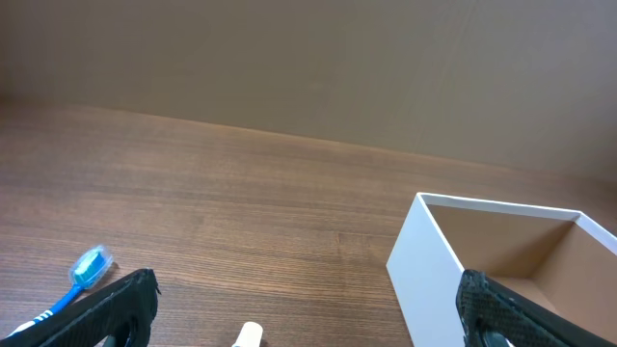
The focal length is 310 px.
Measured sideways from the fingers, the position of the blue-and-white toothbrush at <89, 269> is 0.19 metres left.
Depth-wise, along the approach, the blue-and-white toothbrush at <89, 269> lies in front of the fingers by 0.13 metres.
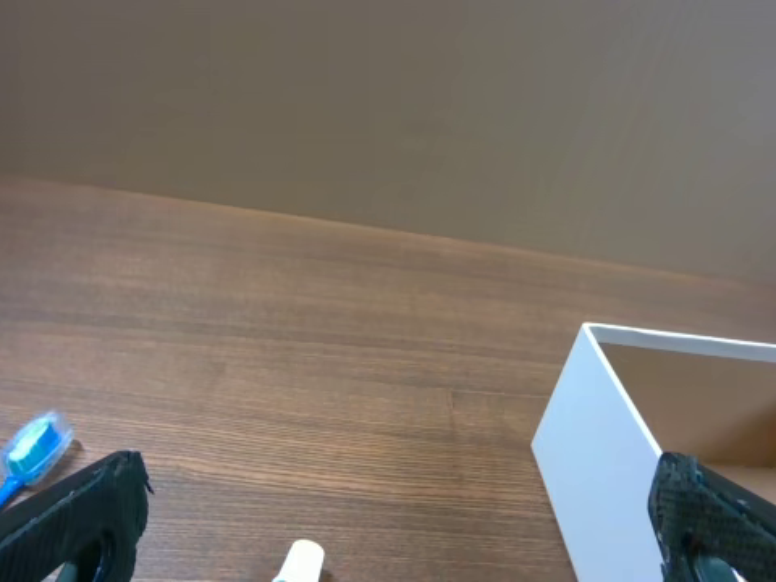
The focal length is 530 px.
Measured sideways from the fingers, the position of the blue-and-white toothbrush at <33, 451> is 0.19 metres left.
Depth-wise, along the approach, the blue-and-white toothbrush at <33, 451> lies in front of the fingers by 0.13 metres.
